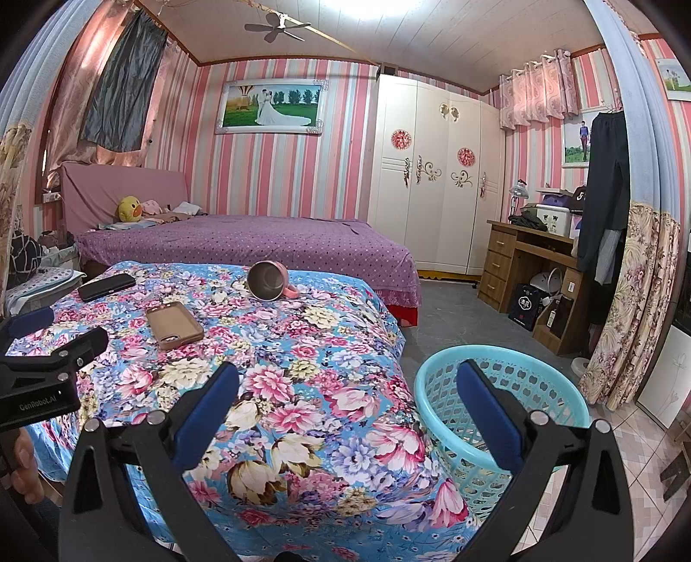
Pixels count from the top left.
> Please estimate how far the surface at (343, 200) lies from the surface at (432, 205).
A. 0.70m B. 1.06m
B
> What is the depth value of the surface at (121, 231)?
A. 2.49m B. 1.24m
B
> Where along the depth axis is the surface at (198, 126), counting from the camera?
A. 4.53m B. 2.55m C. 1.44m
B
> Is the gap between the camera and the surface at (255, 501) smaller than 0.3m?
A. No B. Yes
B
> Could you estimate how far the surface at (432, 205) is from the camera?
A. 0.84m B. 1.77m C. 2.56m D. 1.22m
C
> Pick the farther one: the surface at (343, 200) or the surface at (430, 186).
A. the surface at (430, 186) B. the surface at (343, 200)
B
